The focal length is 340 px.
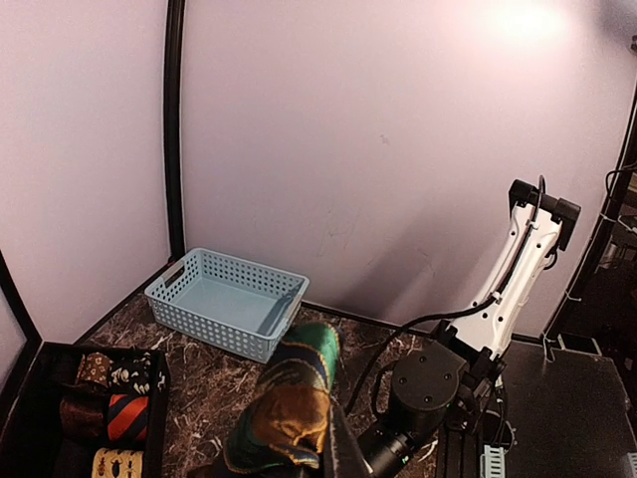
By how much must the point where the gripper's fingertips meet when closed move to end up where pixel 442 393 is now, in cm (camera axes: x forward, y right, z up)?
(15.1, 10.5, -7.0)

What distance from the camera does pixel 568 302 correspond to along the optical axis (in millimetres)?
636

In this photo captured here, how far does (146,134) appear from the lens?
2.308ft

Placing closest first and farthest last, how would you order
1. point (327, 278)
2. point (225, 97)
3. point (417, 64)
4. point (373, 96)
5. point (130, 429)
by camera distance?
point (130, 429) < point (417, 64) < point (373, 96) < point (225, 97) < point (327, 278)

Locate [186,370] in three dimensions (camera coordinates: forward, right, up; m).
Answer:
(0.576, -0.229, -0.243)

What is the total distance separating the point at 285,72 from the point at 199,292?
1.748 feet

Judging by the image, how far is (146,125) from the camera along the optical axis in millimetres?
694

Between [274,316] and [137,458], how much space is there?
17.25 inches

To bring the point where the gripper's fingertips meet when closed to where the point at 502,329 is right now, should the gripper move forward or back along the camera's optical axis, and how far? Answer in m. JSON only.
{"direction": "forward", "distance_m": 0.227}

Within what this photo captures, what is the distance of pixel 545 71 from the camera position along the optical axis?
476 millimetres

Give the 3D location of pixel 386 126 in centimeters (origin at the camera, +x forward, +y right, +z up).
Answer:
(62.9, 14.9, 22.0)

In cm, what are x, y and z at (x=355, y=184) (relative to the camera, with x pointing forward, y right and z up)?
(70.4, 9.6, 11.6)

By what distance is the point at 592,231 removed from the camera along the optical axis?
22.23 inches

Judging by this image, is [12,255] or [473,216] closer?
[12,255]

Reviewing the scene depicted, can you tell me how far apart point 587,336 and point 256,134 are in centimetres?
99.9

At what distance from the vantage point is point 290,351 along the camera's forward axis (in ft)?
0.321

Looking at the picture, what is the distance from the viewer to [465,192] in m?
0.634

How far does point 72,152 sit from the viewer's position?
1.661 ft

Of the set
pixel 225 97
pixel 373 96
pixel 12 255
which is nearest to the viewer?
pixel 12 255

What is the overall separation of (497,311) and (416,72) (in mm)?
456

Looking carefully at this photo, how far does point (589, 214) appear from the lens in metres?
0.555

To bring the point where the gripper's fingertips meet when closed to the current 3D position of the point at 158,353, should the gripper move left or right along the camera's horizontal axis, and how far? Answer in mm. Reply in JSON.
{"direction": "left", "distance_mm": 254}

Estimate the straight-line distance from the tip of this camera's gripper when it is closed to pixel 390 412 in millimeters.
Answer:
222

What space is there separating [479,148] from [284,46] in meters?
0.437

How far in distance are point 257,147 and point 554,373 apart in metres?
0.864
